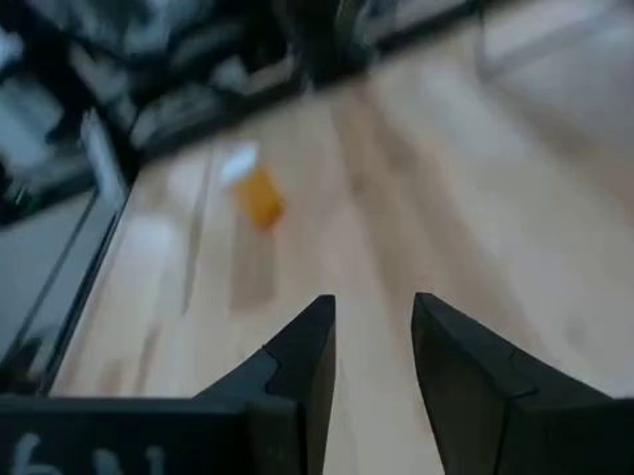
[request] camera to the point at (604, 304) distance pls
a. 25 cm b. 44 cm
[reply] a.
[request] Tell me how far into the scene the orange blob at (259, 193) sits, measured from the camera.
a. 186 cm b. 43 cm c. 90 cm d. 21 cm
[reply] b.
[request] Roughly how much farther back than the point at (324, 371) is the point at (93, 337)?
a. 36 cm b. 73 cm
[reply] a.
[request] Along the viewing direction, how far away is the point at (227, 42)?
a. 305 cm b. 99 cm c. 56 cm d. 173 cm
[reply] b.
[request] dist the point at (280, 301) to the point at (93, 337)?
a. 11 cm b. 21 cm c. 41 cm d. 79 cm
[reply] b.
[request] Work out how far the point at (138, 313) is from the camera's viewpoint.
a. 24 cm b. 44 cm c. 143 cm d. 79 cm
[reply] b.
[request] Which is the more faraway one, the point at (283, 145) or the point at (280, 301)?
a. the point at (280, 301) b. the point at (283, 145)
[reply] b.
